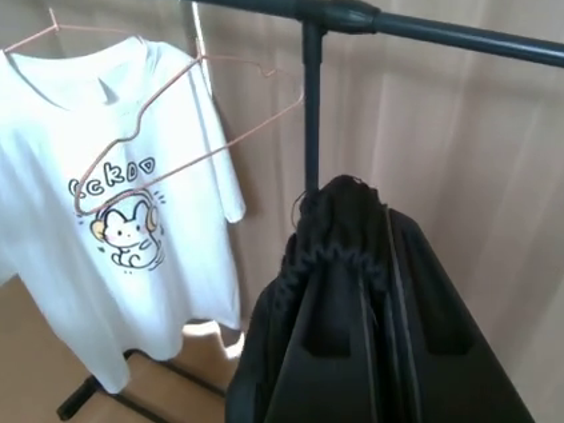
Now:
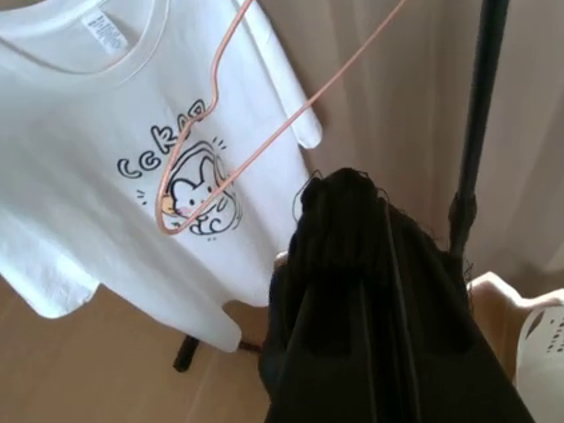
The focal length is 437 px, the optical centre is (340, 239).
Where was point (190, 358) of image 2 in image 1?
[77, 408]
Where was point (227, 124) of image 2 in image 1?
[170, 185]
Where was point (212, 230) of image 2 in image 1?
[130, 264]
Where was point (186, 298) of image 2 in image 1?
[87, 317]
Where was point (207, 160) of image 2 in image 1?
[143, 204]
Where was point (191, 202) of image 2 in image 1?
[119, 232]
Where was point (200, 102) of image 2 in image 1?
[151, 159]
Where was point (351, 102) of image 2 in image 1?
[278, 197]
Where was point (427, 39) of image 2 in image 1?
[333, 160]
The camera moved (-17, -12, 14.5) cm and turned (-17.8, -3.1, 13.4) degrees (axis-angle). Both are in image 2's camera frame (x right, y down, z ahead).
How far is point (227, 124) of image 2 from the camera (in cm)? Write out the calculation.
Same point in image 1: (170, 185)
Lens distortion: small
With the camera's turn undone = (170, 185) rotated by (17.8, 3.1, -13.4) degrees = (160, 83)
Disparity in x = 160 - 227 = -67 px
Pixels from centre = 160 - 340 = -180 px
Depth = (focal length · move right - pixels from centre · move ahead) / disparity = (437 · (-17) - (-180) · 14.5) / (-67) = (-7429 - (-2610)) / (-67) = -4819 / (-67) = 71.9 cm
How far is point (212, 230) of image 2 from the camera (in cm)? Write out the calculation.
Same point in image 1: (130, 264)
Lens distortion: small
With the camera's turn undone = (130, 264) rotated by (17.8, 3.1, -13.4) degrees = (151, 174)
Disparity in x = 151 - 212 = -61 px
Pixels from centre = 151 - 340 = -189 px
Depth = (focal length · move right - pixels from centre · move ahead) / disparity = (437 · (-17) - (-189) · 14.5) / (-61) = (-7429 - (-2740.5)) / (-61) = -4688.5 / (-61) = 76.9 cm
